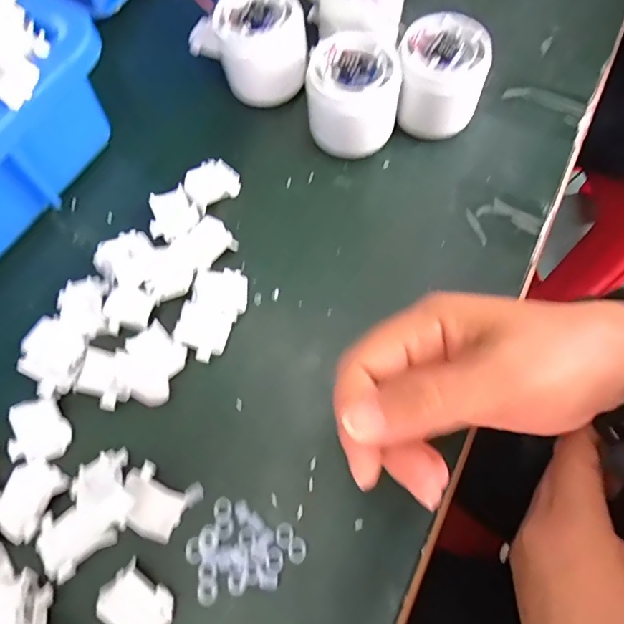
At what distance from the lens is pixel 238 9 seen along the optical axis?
319 mm

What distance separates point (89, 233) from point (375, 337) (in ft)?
0.713

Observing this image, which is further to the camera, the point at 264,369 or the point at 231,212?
the point at 231,212

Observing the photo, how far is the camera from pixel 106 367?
269mm

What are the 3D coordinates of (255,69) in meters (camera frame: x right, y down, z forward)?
(-0.037, -0.160, 0.320)

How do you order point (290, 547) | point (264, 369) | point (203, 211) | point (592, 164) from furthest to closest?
point (592, 164), point (203, 211), point (264, 369), point (290, 547)

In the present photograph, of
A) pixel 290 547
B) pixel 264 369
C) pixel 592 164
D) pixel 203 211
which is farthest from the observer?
pixel 592 164

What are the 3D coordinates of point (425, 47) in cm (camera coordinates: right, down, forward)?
(7.2, -16.8, 30.4)

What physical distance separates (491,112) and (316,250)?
164mm

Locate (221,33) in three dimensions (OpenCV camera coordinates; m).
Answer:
(-0.058, -0.179, 0.312)

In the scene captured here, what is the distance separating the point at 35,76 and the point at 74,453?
196 millimetres

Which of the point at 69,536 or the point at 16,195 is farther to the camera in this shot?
the point at 16,195

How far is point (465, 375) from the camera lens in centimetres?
16.7

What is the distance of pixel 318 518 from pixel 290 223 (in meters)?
0.179

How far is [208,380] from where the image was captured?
0.895 ft

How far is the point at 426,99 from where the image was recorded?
0.299m

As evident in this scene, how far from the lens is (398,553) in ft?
0.771

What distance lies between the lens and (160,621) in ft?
0.733

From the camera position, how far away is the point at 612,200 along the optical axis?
804 millimetres

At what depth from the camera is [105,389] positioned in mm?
263

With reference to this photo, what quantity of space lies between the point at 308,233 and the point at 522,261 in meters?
0.137

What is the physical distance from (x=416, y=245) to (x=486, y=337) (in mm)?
132

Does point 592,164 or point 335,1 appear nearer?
point 335,1
